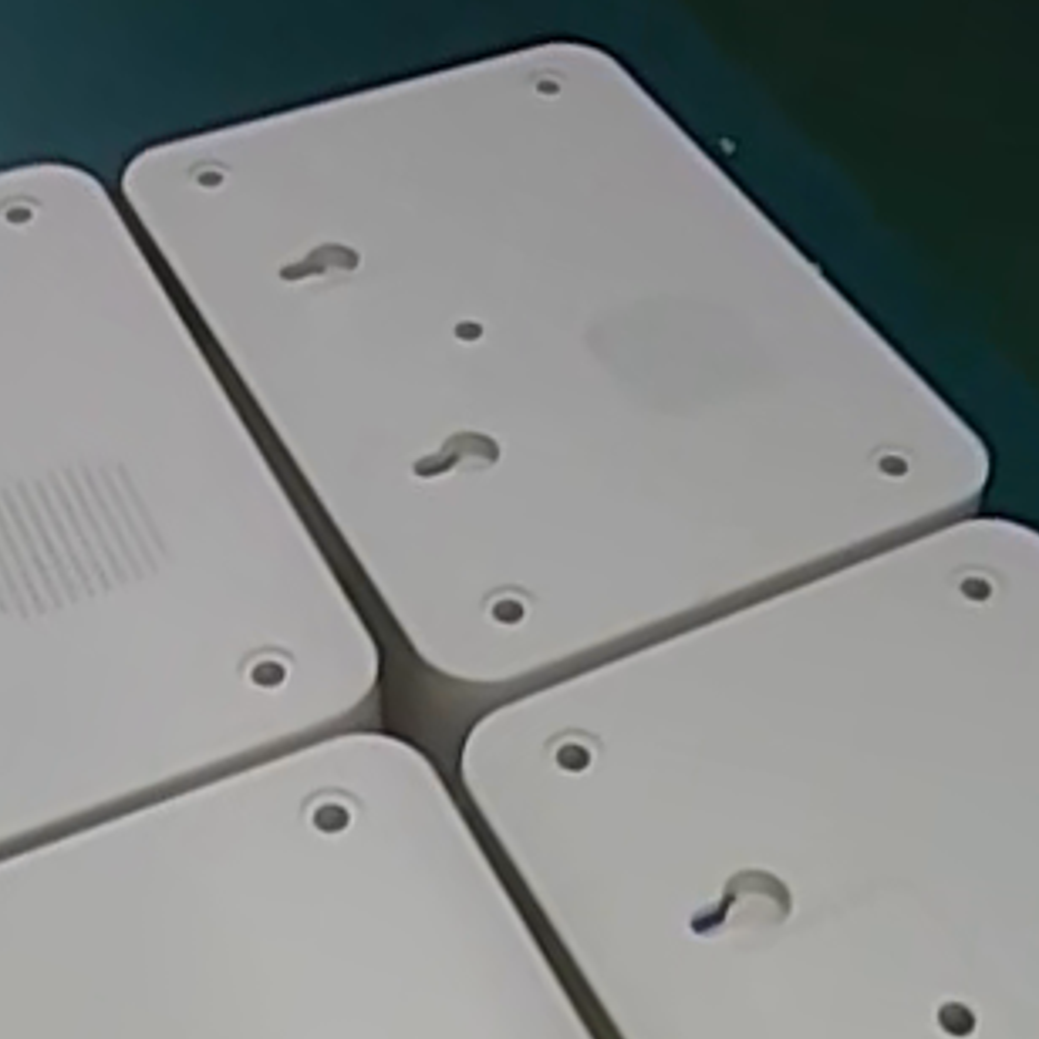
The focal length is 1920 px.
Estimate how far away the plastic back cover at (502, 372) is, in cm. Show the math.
Edge pixels: (128, 171), (986, 480)
Physical span: about 15.5 cm
Span in the image = sqrt((986 - 128)^2 + (480 - 171)^2) = 912 px
Depth = focal length * physical span / span in the image = 1920 * 15.5 / 912 = 32.6 cm
